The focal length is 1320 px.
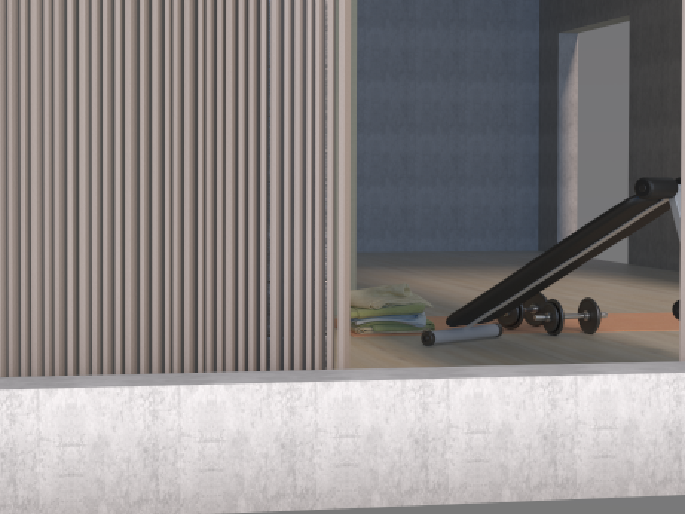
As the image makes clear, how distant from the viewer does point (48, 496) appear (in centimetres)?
307

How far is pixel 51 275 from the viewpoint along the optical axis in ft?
10.7

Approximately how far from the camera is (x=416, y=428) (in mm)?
3286

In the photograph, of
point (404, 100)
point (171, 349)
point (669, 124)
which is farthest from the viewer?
point (404, 100)

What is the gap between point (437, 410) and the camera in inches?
130

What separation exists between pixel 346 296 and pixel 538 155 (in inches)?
383

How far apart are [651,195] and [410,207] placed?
759 cm

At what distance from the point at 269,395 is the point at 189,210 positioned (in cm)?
52

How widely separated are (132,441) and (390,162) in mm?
9601

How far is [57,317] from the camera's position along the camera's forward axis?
3258 millimetres

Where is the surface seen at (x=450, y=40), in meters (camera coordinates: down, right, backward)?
(-2.07, 1.03, -12.64)

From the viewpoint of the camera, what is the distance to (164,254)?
11.0ft

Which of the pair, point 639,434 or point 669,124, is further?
point 669,124

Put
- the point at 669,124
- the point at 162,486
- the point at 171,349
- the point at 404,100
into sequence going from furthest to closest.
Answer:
1. the point at 404,100
2. the point at 669,124
3. the point at 171,349
4. the point at 162,486

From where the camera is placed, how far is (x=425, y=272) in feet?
33.1

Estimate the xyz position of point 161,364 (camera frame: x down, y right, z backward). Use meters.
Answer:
(0.28, -0.46, -3.35)

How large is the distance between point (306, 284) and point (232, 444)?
1.57ft

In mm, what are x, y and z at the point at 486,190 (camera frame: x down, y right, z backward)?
(-640, 1377, -12824)

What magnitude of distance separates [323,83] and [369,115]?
359 inches

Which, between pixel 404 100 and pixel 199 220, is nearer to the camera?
pixel 199 220

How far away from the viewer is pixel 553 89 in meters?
12.6

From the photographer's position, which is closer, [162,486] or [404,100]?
[162,486]

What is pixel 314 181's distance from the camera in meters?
3.44
